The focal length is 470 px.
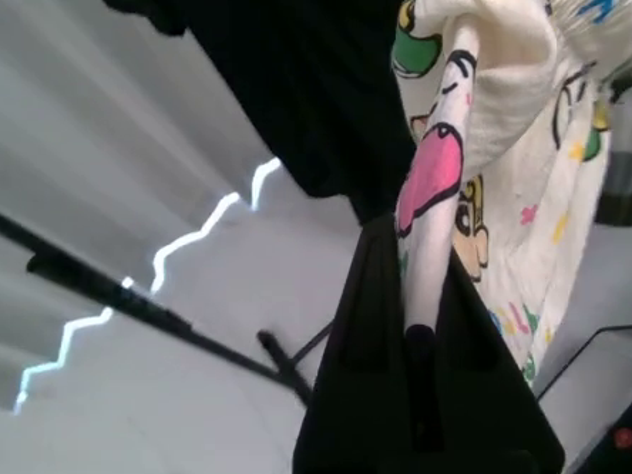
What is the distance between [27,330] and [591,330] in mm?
1515

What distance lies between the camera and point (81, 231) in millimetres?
1307

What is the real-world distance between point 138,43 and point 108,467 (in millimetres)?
1046

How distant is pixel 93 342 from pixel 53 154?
0.597 m

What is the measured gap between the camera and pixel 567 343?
0.963 m

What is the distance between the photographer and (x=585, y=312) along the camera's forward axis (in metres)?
0.980

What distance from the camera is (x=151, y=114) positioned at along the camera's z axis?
1.208 m

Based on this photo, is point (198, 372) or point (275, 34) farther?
point (198, 372)

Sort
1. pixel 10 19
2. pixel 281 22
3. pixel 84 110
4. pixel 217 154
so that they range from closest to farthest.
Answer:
pixel 281 22 → pixel 10 19 → pixel 84 110 → pixel 217 154

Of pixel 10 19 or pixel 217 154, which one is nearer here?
pixel 10 19

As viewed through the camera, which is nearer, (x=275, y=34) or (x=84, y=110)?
(x=275, y=34)

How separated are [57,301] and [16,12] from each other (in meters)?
0.823

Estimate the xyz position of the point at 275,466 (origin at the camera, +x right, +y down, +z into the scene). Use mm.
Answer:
(-92, 530, 1070)

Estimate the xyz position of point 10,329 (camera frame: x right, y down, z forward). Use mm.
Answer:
(-859, 263, 1378)

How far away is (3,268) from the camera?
4.123 ft

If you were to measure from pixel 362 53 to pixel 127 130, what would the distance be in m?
0.820

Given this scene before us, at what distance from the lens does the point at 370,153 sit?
0.732m

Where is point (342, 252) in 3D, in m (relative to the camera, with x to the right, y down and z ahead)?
(0.075, 0.044, 1.290)

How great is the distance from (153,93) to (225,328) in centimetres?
64.0

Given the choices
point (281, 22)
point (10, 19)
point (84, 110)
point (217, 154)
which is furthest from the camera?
point (217, 154)

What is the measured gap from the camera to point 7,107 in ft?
3.323

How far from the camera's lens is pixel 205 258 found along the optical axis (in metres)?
1.459

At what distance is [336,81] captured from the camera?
0.617 m
